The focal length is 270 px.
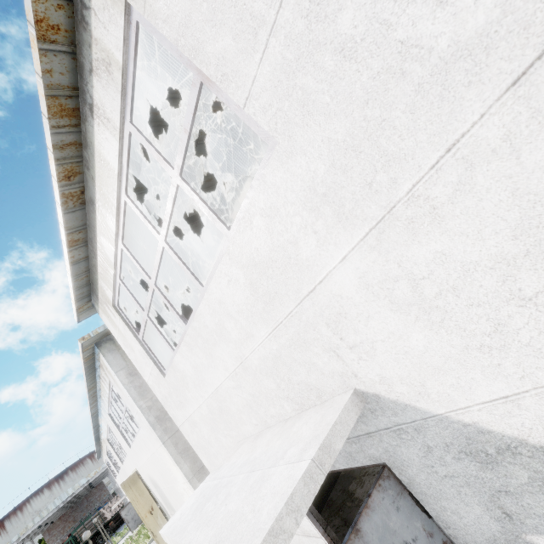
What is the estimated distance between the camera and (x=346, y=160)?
70.6 inches

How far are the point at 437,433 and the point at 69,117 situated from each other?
18.3 ft

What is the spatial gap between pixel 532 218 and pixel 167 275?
886 cm

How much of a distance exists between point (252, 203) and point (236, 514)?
2.56m

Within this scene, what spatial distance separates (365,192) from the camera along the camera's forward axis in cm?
179

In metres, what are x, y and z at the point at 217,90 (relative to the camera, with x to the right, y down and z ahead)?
(-0.46, -1.54, 2.30)

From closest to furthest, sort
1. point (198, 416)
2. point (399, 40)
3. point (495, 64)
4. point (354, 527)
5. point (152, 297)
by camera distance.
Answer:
point (495, 64) < point (399, 40) < point (354, 527) < point (152, 297) < point (198, 416)

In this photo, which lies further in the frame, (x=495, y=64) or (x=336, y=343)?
(x=336, y=343)

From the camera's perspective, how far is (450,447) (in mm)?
2111

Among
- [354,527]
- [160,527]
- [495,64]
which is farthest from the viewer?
[160,527]

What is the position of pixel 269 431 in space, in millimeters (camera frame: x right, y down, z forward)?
(-28, 2105, 3592)

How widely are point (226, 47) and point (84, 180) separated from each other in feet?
12.6

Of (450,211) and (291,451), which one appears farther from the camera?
(291,451)

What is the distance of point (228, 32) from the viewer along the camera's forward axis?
6.49 ft

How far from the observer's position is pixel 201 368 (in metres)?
4.50

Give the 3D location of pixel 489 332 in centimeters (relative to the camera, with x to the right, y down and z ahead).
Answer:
(131, 37, 165)

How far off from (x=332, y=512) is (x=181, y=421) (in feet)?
13.7

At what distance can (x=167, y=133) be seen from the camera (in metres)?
5.23

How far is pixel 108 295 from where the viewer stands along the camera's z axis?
6211 millimetres

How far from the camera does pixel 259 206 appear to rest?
2.40 m

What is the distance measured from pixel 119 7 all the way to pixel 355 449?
492cm

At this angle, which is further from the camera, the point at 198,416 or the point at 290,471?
the point at 198,416

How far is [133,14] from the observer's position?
2576mm
